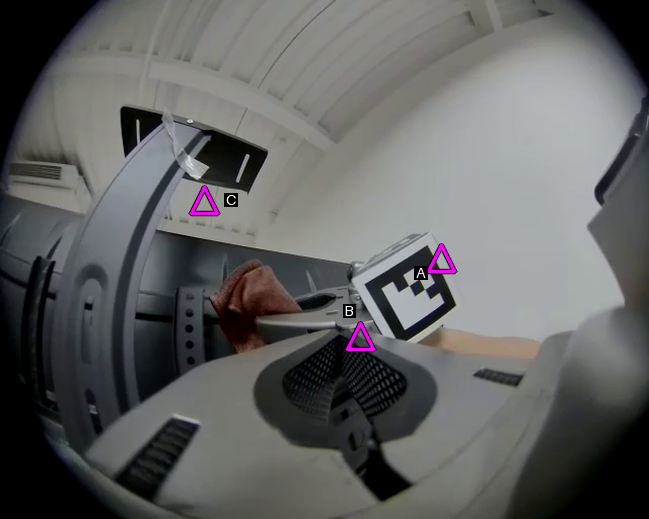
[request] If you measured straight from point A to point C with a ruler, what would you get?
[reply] 1990 millimetres.
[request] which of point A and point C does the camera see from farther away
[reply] Point C.
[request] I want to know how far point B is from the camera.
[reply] 95 millimetres.
